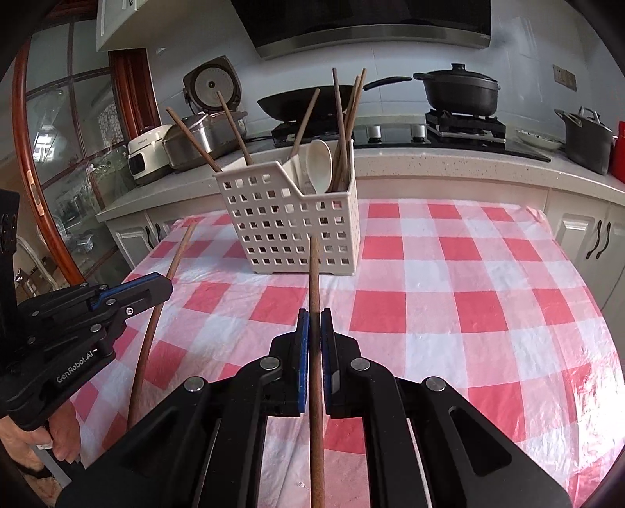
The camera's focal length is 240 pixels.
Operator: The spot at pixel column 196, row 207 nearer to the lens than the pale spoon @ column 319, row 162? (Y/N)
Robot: N
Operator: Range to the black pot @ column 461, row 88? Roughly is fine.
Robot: 403 millimetres
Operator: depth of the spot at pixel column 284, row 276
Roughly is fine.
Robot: 311 millimetres
